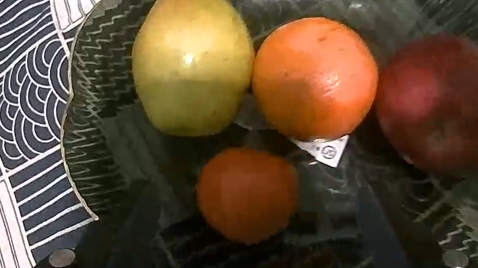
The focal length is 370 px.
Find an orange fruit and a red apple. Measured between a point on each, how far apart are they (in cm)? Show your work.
Orange fruit: at (314, 72), depth ≈ 16.5 cm
Red apple: at (445, 102), depth ≈ 14.7 cm
Offset across the image ≈ 5.8 cm
Depth offset = 16.5 − 14.7 = 1.8 cm
Straight-line distance = √(offset across the image² + depth offset²) = √(5.8² + 1.8²) = 6.1 cm
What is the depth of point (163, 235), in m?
0.18
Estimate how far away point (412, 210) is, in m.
0.19
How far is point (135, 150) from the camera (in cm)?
20.0
